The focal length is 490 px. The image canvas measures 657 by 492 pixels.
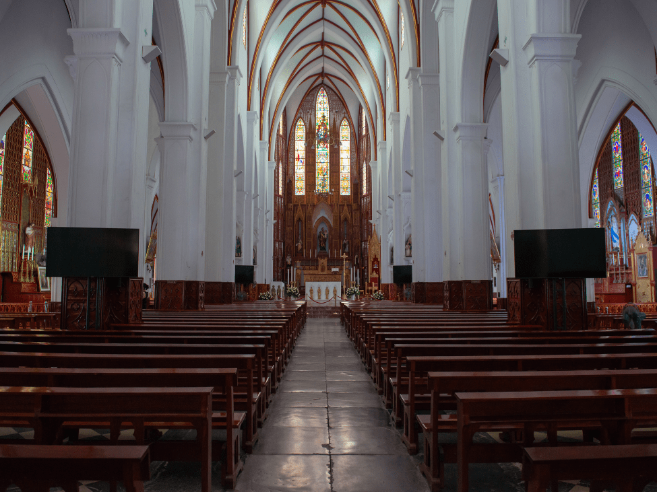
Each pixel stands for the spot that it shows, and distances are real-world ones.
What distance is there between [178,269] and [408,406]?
7.08m

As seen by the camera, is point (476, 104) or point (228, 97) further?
point (228, 97)

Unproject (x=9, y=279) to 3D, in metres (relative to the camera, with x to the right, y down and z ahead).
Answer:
(-11.45, 1.21, 17.53)

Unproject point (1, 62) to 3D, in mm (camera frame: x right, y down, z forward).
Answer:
(-7546, -4223, 11242)

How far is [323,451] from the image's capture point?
10.3ft

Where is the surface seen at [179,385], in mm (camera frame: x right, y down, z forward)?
(-782, 733, 2562)

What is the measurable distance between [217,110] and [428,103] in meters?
5.79

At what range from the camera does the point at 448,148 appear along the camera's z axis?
34.3 feet

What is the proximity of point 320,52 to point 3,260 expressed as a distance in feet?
60.8

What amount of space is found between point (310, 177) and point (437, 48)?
20.6 meters

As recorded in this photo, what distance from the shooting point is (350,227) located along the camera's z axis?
33062 mm

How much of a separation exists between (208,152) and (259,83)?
10.7 metres

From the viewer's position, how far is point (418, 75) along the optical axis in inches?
539

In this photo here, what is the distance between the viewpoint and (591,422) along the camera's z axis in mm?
2646

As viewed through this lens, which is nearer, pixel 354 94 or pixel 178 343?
pixel 178 343

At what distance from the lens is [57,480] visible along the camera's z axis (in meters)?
1.46

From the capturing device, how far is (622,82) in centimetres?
1252

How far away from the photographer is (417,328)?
5.29 m

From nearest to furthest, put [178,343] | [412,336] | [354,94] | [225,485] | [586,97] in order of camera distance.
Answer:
[225,485]
[178,343]
[412,336]
[586,97]
[354,94]

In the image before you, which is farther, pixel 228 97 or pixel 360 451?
pixel 228 97

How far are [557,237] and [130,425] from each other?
16.3ft

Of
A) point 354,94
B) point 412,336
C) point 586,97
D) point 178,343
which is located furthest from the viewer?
point 354,94

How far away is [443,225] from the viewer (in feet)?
35.0
